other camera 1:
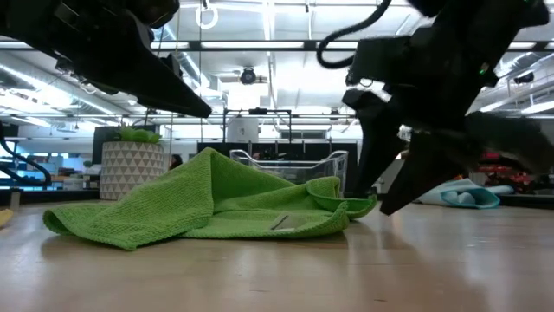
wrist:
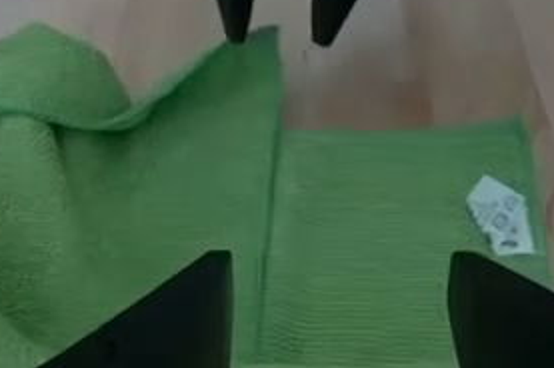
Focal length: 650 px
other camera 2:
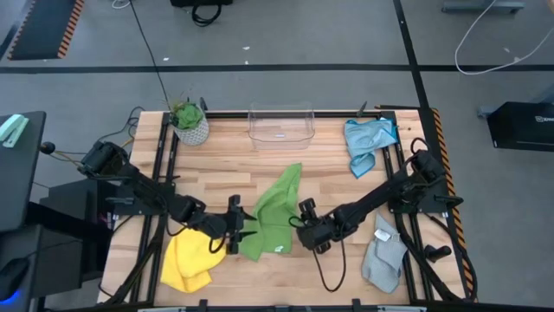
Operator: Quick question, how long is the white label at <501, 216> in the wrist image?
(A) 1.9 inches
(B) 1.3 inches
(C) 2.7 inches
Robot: B
